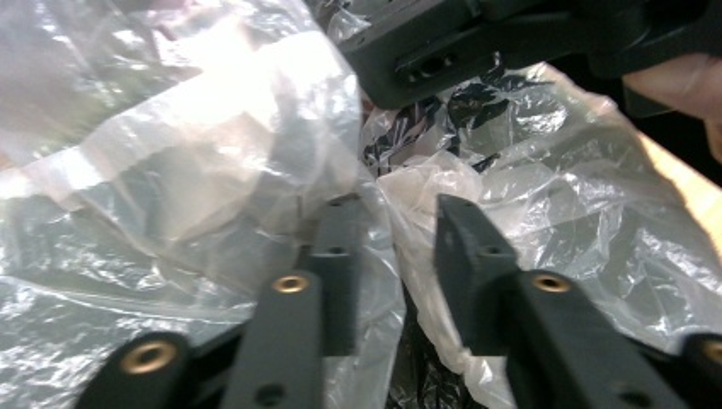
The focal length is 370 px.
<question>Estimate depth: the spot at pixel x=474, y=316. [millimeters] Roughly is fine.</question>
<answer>72 mm.</answer>
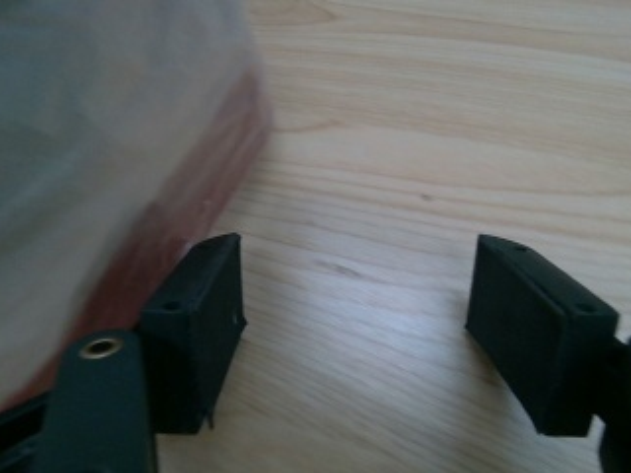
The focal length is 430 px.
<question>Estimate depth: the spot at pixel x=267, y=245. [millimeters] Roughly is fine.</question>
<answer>126 mm.</answer>
